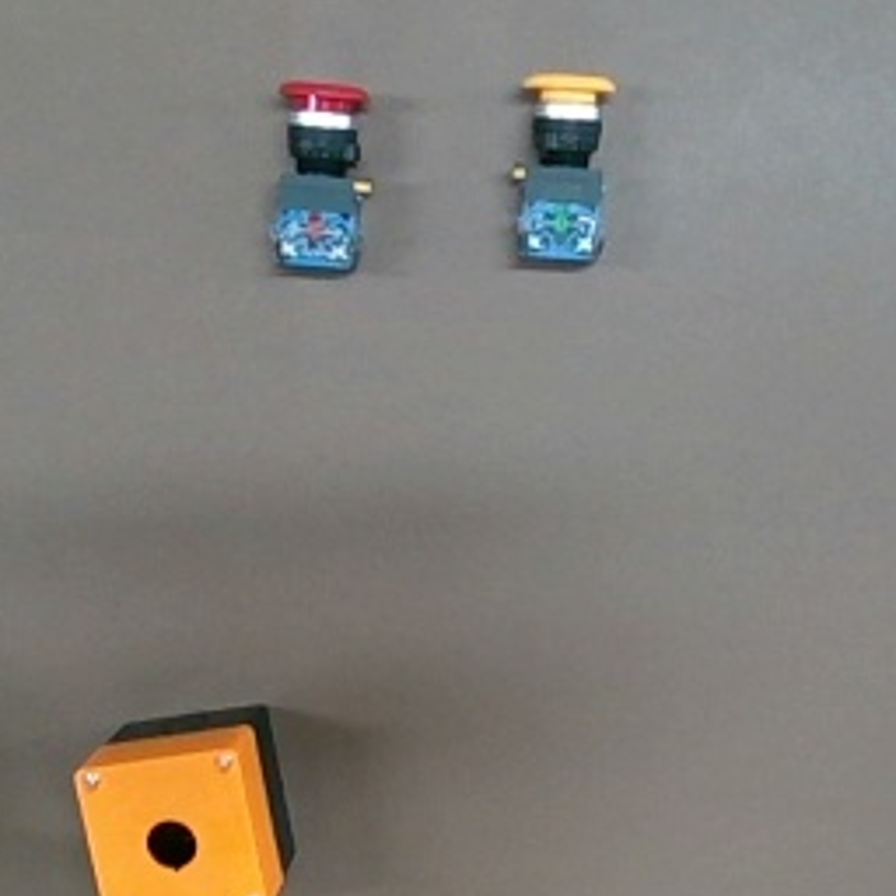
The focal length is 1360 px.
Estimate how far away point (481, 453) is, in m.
0.614
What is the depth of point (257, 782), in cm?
59.1
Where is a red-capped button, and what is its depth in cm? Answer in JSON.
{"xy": [313, 92], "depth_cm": 56.4}
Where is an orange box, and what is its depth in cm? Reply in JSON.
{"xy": [180, 799], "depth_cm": 57.4}
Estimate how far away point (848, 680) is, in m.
0.627
